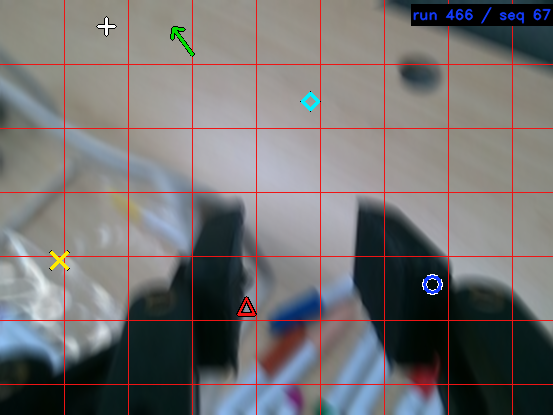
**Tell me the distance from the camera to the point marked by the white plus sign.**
48.5 centimetres

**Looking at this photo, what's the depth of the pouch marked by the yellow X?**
34.1 centimetres

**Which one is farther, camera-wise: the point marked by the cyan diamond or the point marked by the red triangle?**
the point marked by the cyan diamond

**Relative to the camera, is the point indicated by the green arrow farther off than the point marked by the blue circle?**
yes

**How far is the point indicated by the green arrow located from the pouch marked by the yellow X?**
31.9 centimetres

